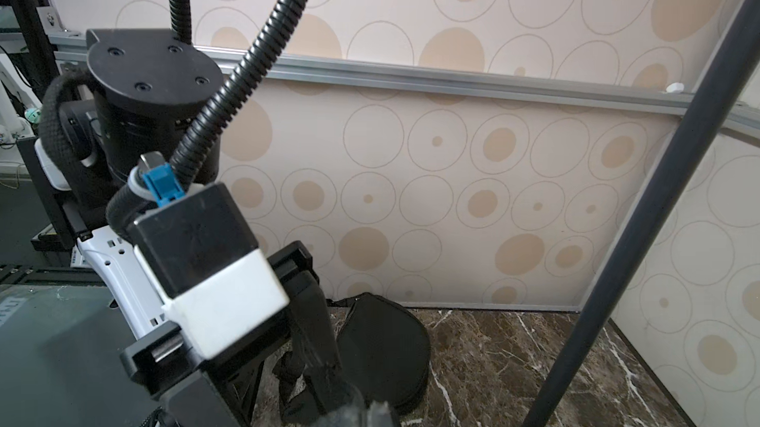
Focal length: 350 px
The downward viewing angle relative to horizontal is 30 degrees.
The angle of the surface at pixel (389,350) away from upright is 88 degrees.
